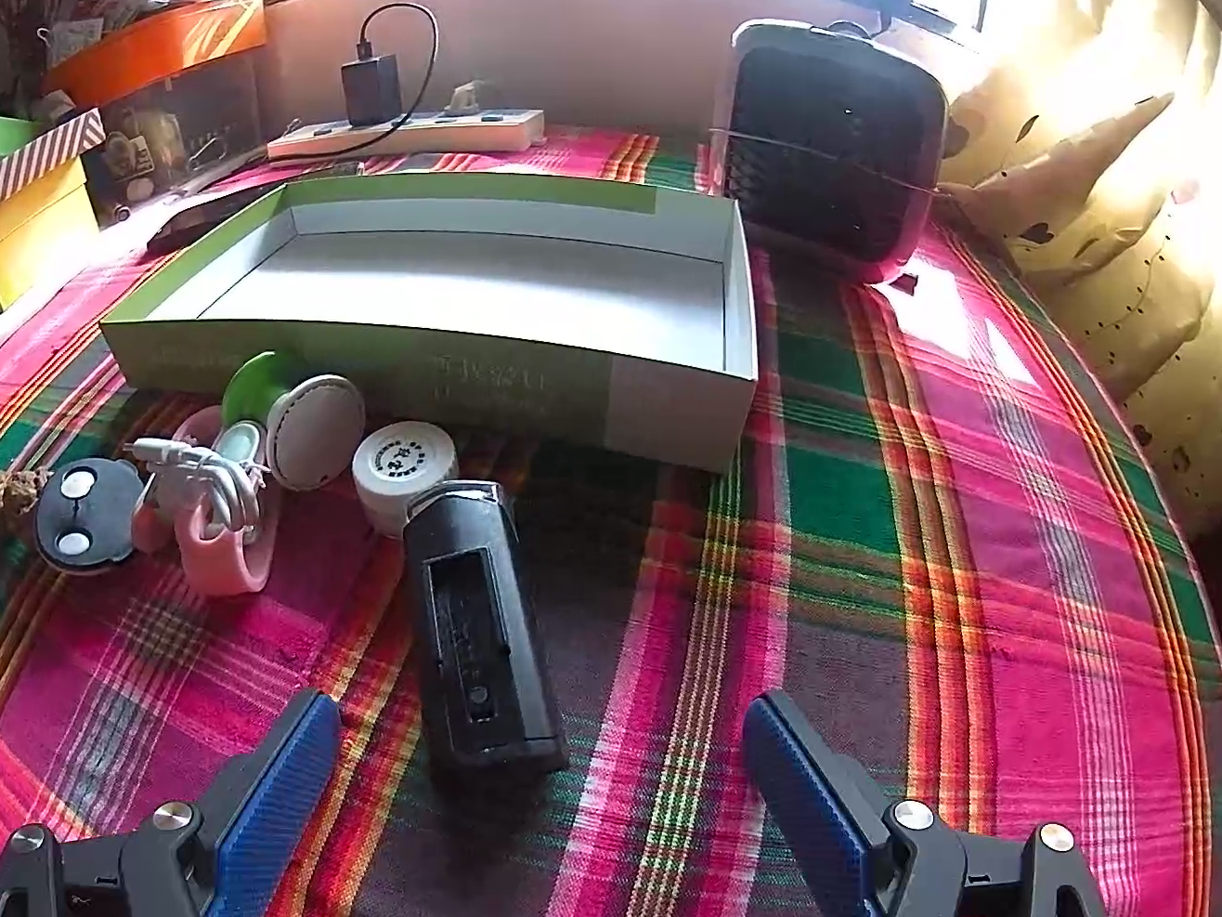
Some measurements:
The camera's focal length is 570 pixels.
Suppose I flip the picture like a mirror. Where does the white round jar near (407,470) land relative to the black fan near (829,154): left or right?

right

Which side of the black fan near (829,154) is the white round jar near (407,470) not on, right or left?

right

